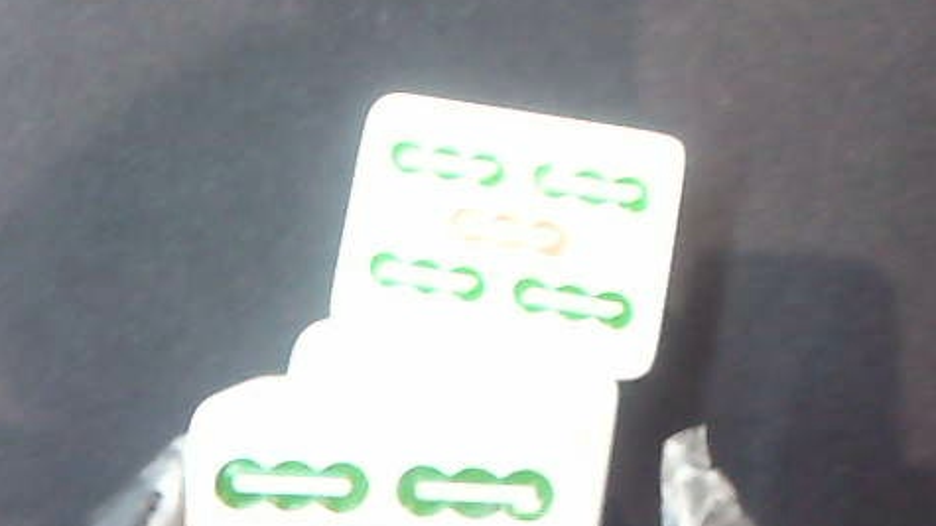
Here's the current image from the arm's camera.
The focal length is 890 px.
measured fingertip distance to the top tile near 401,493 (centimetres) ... 0.3
